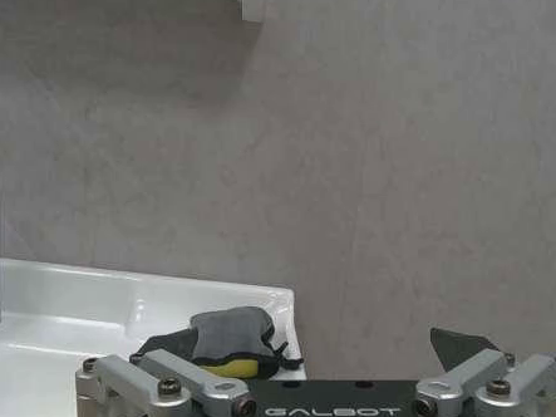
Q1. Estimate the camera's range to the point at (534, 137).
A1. Approximately 0.703 m.

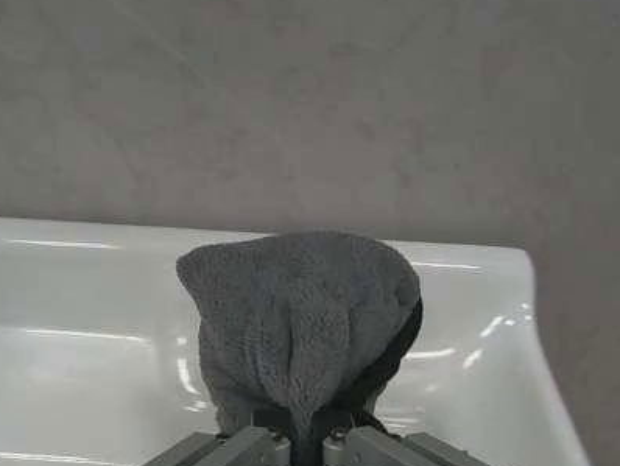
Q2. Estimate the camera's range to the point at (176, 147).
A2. Approximately 0.340 m.

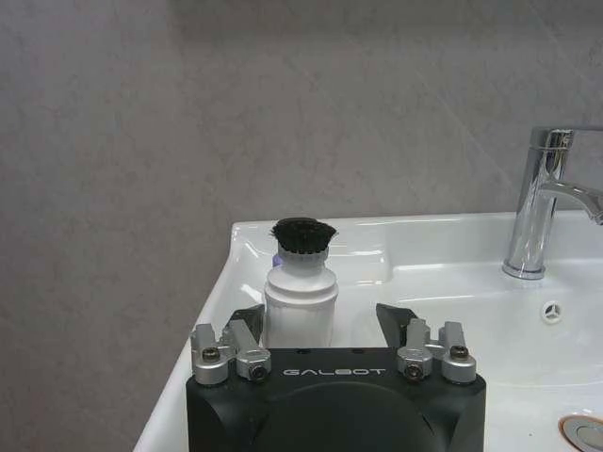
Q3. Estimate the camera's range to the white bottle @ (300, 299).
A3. Approximately 0.180 m.

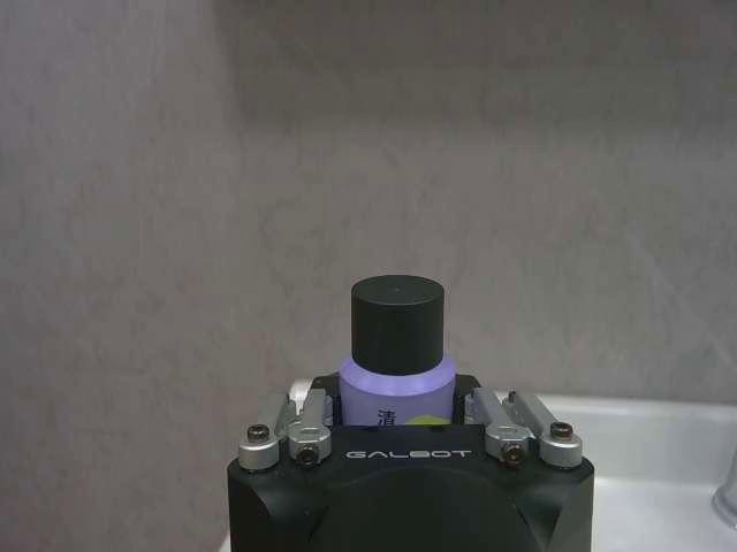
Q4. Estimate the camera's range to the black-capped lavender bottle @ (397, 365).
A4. Approximately 0.173 m.

